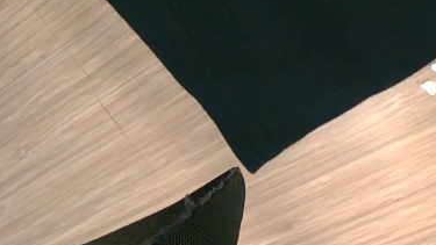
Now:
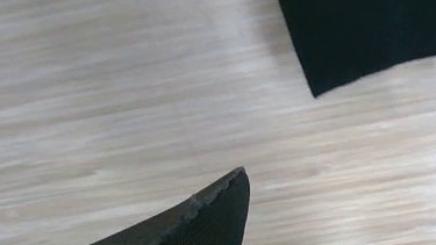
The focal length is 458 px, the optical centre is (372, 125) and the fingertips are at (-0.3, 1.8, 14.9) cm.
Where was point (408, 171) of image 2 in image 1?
[361, 210]
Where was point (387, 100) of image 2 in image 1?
[316, 160]
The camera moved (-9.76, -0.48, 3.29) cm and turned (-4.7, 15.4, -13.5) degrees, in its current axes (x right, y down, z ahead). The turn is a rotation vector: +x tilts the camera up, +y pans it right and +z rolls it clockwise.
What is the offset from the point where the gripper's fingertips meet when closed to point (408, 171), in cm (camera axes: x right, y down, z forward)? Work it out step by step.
In image 1: (361, 210)
Lens distortion: small
Without the rotation = (361, 210) rotated by (4.7, -15.4, 13.5) degrees = (220, 155)
Parallax in x = 220 - 408 = -188 px
Pixels from centre = 220 - 372 = -152 px
Depth = (focal length * move right - pixels from centre * move ahead) / parallax = (458 * (-9.76) - (-152) * 3.29) / (-188) = (-4470.08 - (-500.08)) / (-188) = -3970 / (-188) = 21.1 cm
Right of the camera = (x - centre x) * depth / focal length = (408 - 372) * 21.1 / 458 = 1.7 cm
Down from the camera = (y - centre y) * depth / focal length = (171 - 125) * 21.1 / 458 = 2.1 cm
Offset = (right, down, depth) - fingertips = (1.7, 2.1, 21.1) - (-0.3, 1.8, 14.9) = (2.0, 0.3, 6.2) cm
Is that point where the fingertips would close? no
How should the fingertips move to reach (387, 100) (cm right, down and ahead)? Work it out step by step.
In image 1: (316, 160)
Lens distortion: small
Without the rotation = (316, 160) rotated by (4.7, -15.4, 13.5) degrees = (182, 93)
Parallax in x = 182 - 387 = -205 px
Pixels from centre = 182 - 372 = -190 px
Depth = (focal length * move right - pixels from centre * move ahead) / parallax = (458 * (-9.76) - (-190) * 3.29) / (-205) = (-4470.08 - (-625.1)) / (-205) = -3844.98 / (-205) = 18.8 cm
Right of the camera = (x - centre x) * depth / focal length = (387 - 372) * 18.8 / 458 = 0.6 cm
Down from the camera = (y - centre y) * depth / focal length = (100 - 125) * 18.8 / 458 = -1.0 cm
Offset = (right, down, depth) - fingertips = (0.6, -1.0, 18.8) - (-0.3, 1.8, 14.9) = (0.9, -2.8, 3.9) cm
Is that point where the fingertips would close? no
